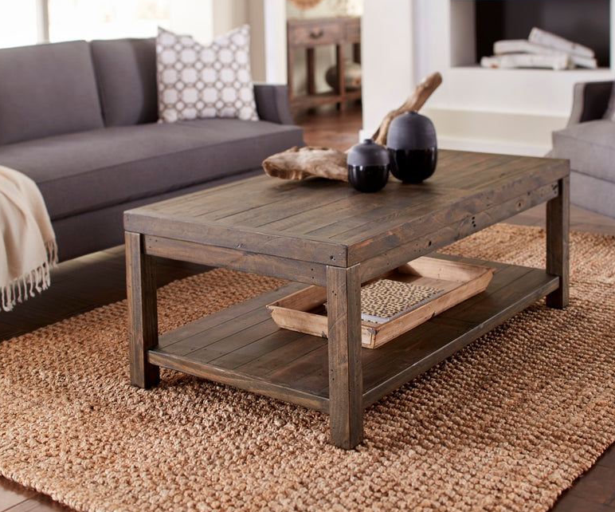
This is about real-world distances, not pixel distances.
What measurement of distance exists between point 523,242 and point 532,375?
1.42 meters

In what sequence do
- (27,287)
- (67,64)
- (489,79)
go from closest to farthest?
(27,287)
(67,64)
(489,79)

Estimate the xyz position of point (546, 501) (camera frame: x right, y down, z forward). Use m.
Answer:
(0.46, 0.47, 1.68)

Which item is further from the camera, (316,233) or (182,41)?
(182,41)

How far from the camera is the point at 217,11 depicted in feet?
20.7

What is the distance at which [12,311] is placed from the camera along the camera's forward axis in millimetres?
2995

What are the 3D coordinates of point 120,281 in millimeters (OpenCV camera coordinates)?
(-712, 96, 3308)

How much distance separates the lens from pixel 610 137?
3611 mm

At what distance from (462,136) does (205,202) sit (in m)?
3.60

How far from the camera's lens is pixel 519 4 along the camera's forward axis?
18.5ft

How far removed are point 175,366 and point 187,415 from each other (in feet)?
0.47

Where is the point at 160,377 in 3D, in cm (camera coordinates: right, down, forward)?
(-40, 33, 237)

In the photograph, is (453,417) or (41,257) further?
(41,257)

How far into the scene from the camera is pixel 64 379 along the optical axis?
236 centimetres

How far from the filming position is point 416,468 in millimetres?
1814

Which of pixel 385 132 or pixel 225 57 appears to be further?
pixel 225 57

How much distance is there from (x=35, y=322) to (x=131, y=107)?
5.13ft

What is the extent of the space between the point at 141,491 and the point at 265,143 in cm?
238

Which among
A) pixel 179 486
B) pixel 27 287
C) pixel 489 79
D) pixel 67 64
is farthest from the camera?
pixel 489 79

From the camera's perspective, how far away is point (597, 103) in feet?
13.3

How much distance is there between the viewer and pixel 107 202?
10.8 ft

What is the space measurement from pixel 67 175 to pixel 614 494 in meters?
2.19

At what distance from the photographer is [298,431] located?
6.58 feet
